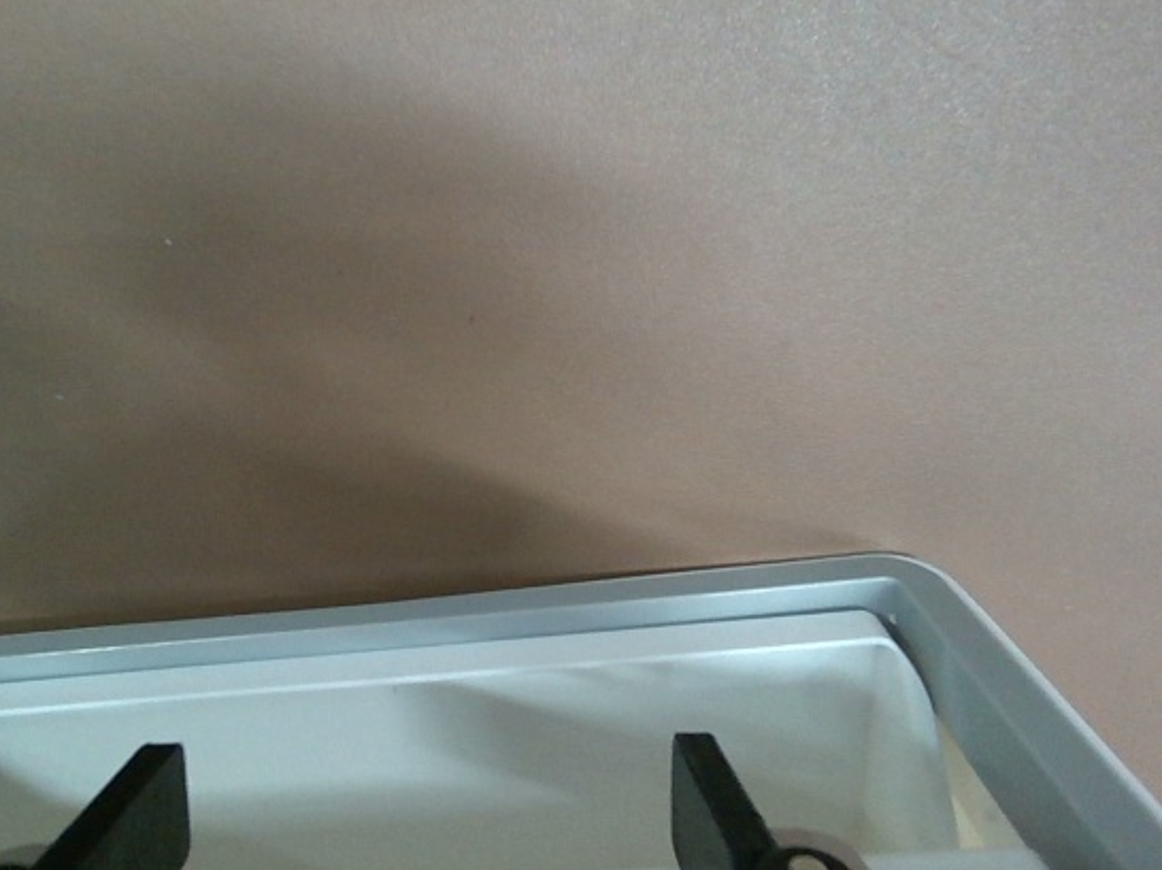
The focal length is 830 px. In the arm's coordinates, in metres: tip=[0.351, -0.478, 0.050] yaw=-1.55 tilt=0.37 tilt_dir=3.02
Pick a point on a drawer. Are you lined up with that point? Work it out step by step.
Drawer: pixel (439, 620)
Where the gripper would land: (447, 668)
Error right in the picture ≈ -0.003 m
Error up in the picture ≈ 0.007 m
Picture right, in the arm's axes = (cos(yaw), sin(yaw)) = (cos(-1.55), sin(-1.55)) = (0.021, -1.000)
Picture up, in the arm's axes = (-sin(yaw), cos(yaw)) = (1.000, 0.021)
Move = error right * picture right + error up * picture up = -0.003 * (0.021, -1.000) + 0.007 * (1.000, 0.021) = (0.007, 0.003) m
New position = tip + move = (0.351, -0.478) + (0.007, 0.003) = (0.358, -0.475) m
Distance to move = sqrt(0.007^2 + 0.003^2) = 0.008 m
Lined up (within 0.02 m)? 0.008 < 0.02, so yes
